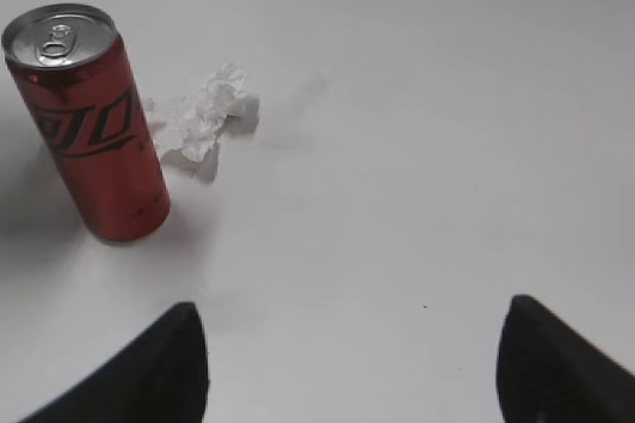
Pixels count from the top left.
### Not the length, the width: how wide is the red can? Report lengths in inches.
2.1 inches.

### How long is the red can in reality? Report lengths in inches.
5.7 inches.

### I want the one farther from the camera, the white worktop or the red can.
The white worktop.

